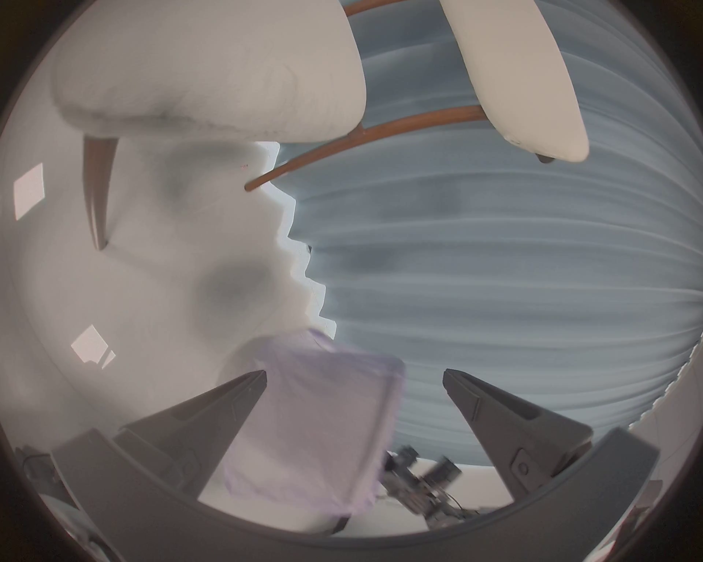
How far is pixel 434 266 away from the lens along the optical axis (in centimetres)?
51.3

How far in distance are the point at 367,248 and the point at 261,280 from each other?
359mm

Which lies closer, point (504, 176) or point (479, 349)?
point (504, 176)

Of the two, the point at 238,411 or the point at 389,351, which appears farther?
the point at 389,351

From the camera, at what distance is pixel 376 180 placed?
0.503 metres

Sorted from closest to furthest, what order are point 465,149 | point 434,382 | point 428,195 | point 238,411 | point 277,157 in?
point 238,411 → point 465,149 → point 428,195 → point 277,157 → point 434,382

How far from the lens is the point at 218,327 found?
44.1 centimetres

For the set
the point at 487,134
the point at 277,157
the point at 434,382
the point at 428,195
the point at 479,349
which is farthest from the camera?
the point at 434,382

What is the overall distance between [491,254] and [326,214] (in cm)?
50.4

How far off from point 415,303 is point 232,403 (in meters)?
0.660

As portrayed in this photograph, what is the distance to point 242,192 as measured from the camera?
1.594ft

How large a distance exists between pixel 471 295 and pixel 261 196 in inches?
30.32

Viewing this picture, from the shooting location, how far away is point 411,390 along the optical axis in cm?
89.6

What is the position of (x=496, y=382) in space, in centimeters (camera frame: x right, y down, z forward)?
(63.5, 44.3, 64.0)

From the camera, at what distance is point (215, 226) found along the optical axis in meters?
0.426

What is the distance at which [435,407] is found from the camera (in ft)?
2.942

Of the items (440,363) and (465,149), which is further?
(440,363)

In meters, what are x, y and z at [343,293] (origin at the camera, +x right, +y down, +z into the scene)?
(-0.031, 0.051, 0.787)

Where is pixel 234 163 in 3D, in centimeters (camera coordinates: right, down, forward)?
(-34.2, -34.6, 44.3)

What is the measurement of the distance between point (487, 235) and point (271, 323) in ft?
2.377

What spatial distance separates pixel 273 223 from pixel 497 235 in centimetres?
69.2

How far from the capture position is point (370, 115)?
0.404 metres

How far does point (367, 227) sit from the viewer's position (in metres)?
0.497
